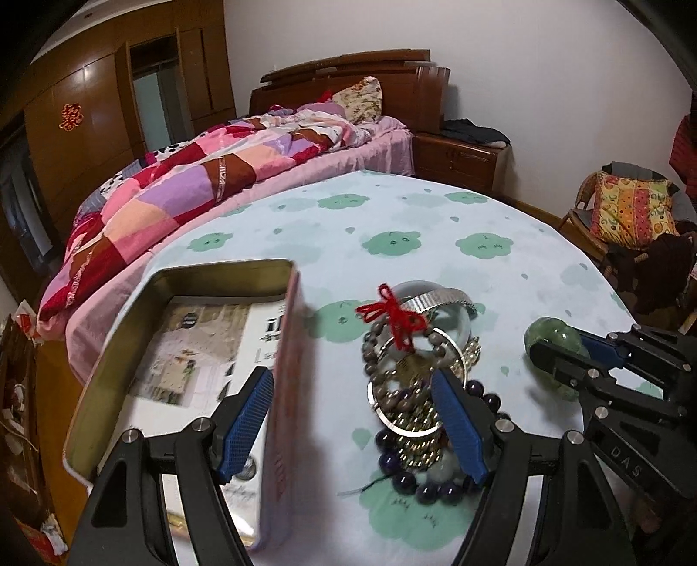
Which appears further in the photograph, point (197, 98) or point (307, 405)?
point (197, 98)

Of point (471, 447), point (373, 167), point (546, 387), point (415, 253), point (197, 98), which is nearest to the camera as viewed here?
point (471, 447)

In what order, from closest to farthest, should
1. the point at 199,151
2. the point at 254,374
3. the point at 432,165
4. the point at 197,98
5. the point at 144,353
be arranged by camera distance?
the point at 254,374
the point at 144,353
the point at 199,151
the point at 432,165
the point at 197,98

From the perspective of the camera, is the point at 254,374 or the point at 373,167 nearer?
the point at 254,374

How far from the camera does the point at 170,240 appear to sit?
658mm

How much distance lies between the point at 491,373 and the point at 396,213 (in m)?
0.232

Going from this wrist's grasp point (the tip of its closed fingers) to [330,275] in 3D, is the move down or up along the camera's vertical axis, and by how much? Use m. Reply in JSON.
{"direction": "up", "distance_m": 0.059}

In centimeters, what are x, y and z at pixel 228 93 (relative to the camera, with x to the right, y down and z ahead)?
(-157.5, -264.1, 238.1)

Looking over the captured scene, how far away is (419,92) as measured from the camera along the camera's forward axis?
1.256 m

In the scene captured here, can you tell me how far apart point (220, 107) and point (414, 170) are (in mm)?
2747

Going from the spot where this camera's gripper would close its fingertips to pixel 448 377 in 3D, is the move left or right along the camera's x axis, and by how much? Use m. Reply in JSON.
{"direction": "right", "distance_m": 0.040}

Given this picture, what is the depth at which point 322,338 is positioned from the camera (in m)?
0.205

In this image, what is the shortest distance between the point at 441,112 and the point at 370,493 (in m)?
1.820

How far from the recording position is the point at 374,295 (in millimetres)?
235

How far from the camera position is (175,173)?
76.1cm

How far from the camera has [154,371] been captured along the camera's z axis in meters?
0.177

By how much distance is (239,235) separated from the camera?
1.045 ft

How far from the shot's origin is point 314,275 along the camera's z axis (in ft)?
0.854

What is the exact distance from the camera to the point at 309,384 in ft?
0.582

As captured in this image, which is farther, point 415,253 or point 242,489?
point 415,253

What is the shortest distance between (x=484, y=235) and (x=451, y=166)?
4.386 ft

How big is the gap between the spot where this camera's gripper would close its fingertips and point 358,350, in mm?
65

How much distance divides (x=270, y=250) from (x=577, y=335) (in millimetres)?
298

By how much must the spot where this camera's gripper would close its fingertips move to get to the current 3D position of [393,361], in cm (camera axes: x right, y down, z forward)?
(2.7, 0.4, 3.7)

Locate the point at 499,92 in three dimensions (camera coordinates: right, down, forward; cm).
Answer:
(93.1, -131.6, 111.0)

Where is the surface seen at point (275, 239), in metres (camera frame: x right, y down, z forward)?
(-0.091, -0.073, 0.307)

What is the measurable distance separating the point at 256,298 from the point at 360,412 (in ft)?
0.456
